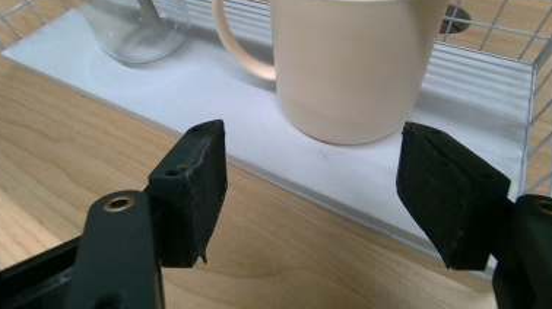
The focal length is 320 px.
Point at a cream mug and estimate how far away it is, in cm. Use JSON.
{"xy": [357, 8], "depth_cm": 11.5}
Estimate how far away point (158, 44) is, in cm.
23.0
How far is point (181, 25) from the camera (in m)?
0.236
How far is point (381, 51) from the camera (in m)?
0.130
